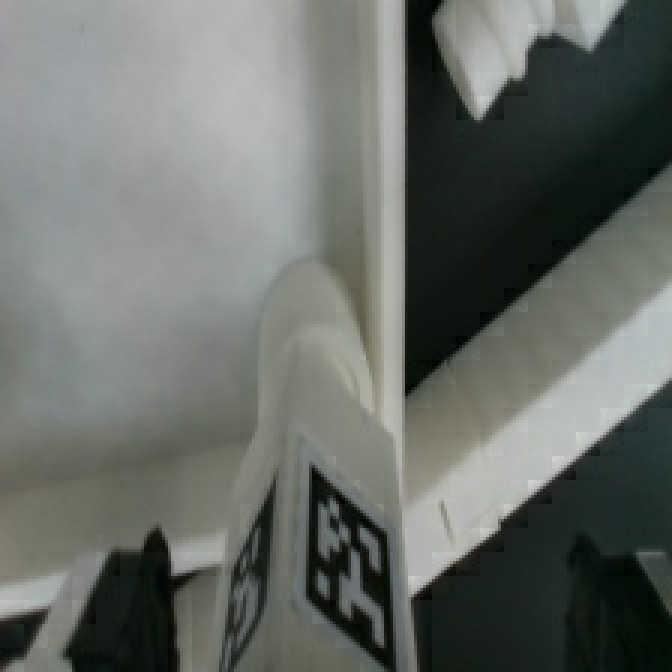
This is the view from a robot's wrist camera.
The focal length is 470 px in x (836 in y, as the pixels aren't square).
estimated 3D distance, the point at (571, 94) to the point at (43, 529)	18.4 centimeters
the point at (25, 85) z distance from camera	12.5 centimeters
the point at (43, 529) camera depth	14.7 centimeters
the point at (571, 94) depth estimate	15.4 centimeters
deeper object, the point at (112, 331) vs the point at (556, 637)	The point at (556, 637)
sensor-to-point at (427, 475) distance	15.2 centimeters
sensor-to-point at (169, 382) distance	15.3 centimeters
